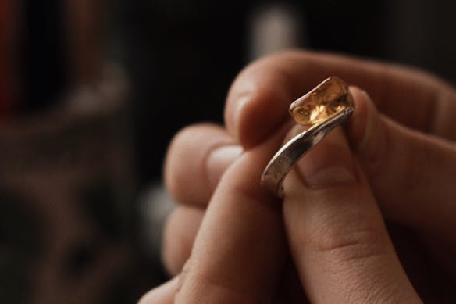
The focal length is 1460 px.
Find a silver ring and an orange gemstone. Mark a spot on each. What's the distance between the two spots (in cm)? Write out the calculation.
Silver ring: pixel (299, 150), depth ~ 25.4 cm
Orange gemstone: pixel (322, 102), depth ~ 25.4 cm
Offset in the image plane ~ 0.9 cm
Depth offset = 25.4 - 25.4 = 0.0 cm
Distance = sqrt(offset in the image plane**2 + depth offset**2) = sqrt(0.9**2 + 0.0**2) = 0.9 cm
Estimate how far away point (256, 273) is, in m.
0.269
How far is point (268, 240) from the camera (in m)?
0.271
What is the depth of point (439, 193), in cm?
29.5
